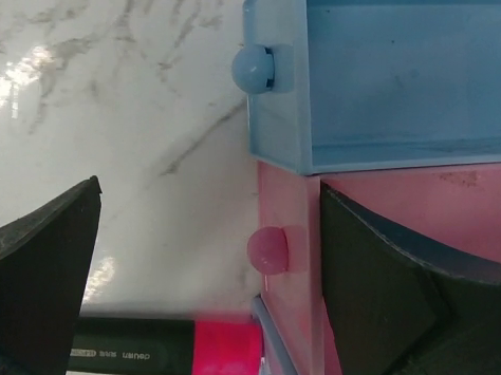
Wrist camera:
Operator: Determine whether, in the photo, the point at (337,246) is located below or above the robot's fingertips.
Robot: below
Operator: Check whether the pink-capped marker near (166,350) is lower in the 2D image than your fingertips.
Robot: yes
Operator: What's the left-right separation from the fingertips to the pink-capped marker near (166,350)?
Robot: 17 mm to the left
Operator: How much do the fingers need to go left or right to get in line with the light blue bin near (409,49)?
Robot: 99 mm to the right
